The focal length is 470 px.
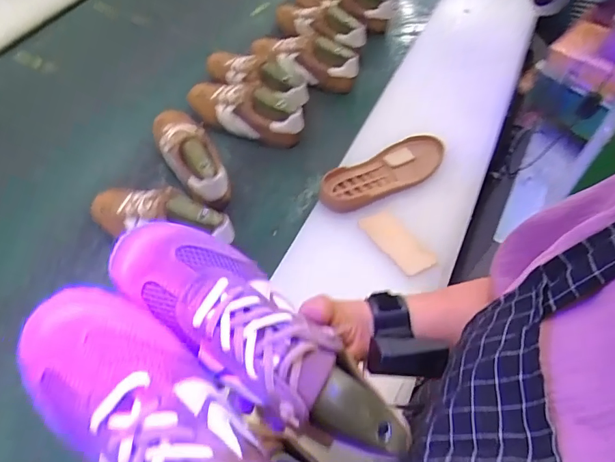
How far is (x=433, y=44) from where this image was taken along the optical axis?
116.3cm

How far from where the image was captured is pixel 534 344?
266 mm

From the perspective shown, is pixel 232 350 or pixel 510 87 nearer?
pixel 232 350

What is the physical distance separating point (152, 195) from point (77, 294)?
533 millimetres

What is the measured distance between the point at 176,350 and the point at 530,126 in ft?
3.987

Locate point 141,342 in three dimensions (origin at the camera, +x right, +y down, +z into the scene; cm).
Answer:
(-9.7, 6.6, 27.6)

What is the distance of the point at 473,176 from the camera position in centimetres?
122.3

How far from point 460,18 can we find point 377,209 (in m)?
0.703

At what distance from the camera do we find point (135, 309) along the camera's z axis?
0.976 feet

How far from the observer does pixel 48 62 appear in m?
1.165

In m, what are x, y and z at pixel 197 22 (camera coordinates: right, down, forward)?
(-0.309, -0.589, 1.323)

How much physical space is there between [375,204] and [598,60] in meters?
0.522

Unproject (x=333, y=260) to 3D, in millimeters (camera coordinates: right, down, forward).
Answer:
(43, 48, 764)

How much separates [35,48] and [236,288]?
112.8 centimetres

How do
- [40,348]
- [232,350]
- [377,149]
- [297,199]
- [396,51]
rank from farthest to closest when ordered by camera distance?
[396,51]
[377,149]
[297,199]
[232,350]
[40,348]

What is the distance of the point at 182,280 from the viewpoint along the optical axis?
318 millimetres

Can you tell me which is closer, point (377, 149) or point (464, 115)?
point (377, 149)

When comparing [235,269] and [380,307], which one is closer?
[235,269]

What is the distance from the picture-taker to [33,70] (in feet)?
3.686

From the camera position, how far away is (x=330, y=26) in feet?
3.522

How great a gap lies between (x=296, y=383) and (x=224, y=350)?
0.172ft

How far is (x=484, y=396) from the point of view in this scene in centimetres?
27.8

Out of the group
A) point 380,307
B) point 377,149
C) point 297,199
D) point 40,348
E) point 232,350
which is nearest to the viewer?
point 40,348
